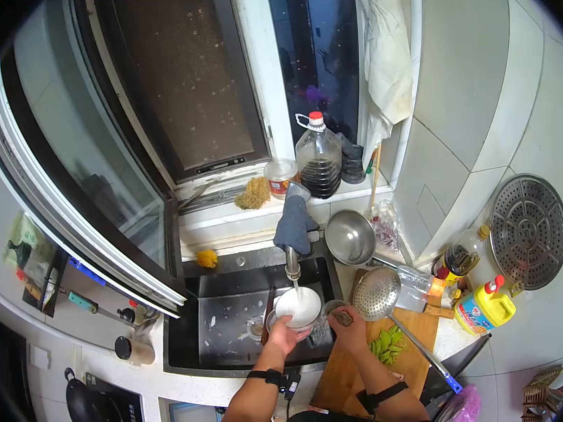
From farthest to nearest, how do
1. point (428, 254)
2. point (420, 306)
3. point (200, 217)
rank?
point (200, 217)
point (428, 254)
point (420, 306)

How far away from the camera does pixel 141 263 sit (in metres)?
0.35

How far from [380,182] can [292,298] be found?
1.602 feet

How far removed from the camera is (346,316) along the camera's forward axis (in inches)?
16.23

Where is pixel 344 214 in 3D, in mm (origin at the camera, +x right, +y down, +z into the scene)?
(212, 11, 710)

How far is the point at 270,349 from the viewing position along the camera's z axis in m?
0.42

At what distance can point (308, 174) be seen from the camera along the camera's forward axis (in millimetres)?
638

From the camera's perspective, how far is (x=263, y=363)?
0.38 meters

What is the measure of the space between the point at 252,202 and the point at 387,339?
22.86 inches

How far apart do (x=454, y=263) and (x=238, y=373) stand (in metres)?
0.72

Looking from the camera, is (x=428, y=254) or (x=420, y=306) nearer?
(x=420, y=306)

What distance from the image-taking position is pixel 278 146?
668 mm

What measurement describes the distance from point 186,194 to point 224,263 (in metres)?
0.30

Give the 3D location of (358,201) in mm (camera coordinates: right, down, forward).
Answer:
(304, -39, 815)

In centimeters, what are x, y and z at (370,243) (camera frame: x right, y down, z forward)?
(29.2, 10.5, 66.0)

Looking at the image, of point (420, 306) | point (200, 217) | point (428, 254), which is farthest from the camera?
point (200, 217)

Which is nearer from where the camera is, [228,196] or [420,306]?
[420,306]

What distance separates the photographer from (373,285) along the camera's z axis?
551 millimetres

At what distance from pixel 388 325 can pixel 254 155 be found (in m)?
0.72

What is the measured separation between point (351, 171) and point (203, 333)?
867 millimetres

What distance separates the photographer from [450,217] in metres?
0.52

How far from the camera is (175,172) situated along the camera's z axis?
751 mm
